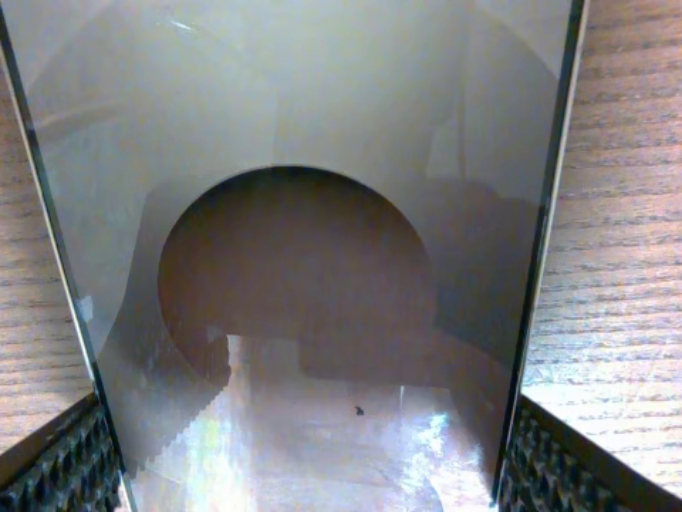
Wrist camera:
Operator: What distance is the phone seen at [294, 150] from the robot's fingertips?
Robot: 5.6 centimetres.
